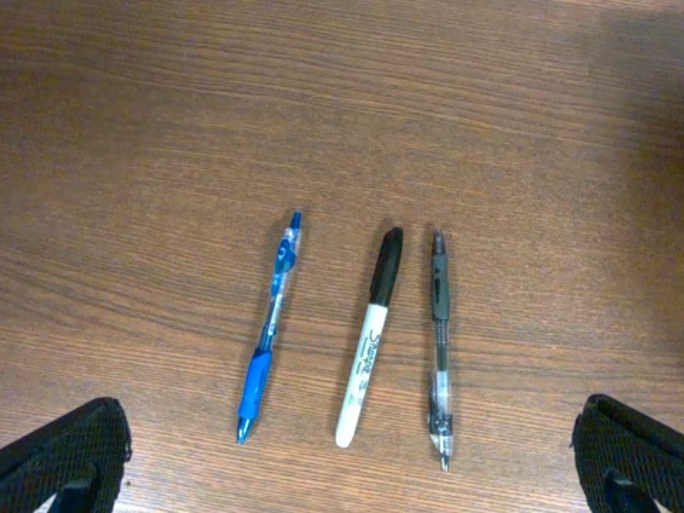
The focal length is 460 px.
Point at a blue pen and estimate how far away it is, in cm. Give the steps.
Location: (287, 257)
Endpoints: (240, 444), (298, 211)
Size in the image = √((298 − 240)² + (444 − 211)²) = 240 px
Physical size ≈ 14.5 cm
Depth = focal length × physical size / size in the image = 460 × 14.5 / 240 = 27.8 cm
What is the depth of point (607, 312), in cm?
29.2
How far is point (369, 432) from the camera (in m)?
0.28
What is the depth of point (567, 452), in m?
0.28
